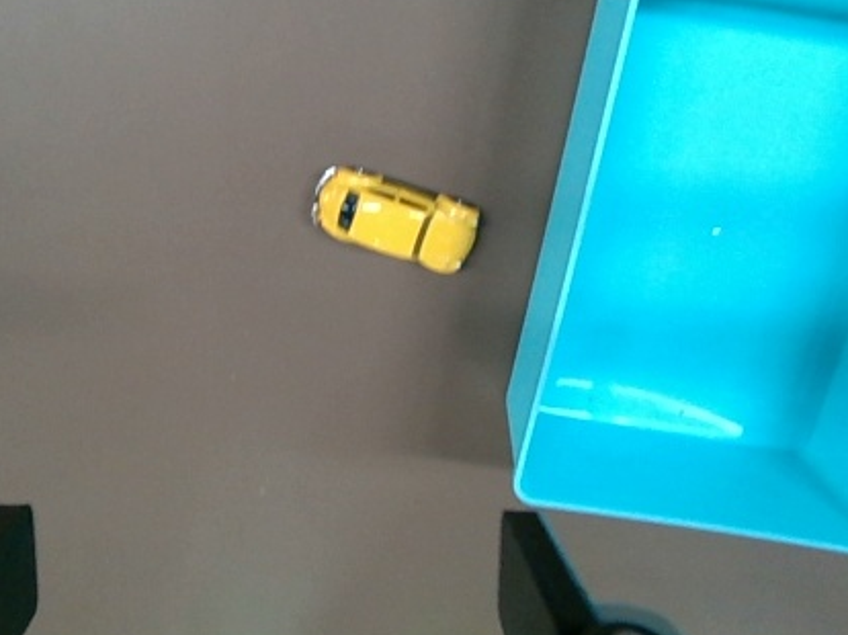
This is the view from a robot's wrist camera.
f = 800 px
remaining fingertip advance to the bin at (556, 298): 25 cm
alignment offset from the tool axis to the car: right 6 cm, then up 3 cm
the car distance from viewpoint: 49 cm
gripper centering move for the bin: right 13 cm, then up 0 cm
